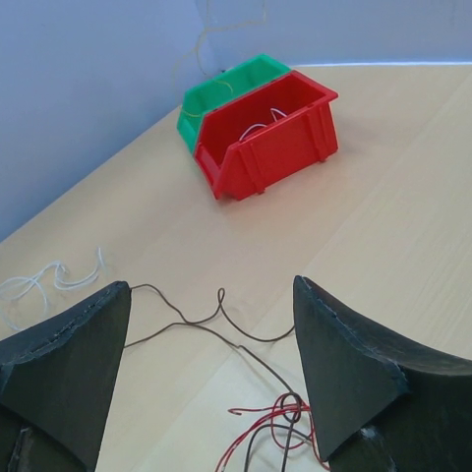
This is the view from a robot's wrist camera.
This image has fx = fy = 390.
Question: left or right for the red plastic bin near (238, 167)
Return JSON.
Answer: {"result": "right"}

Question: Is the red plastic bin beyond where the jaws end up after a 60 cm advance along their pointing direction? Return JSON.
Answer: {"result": false}

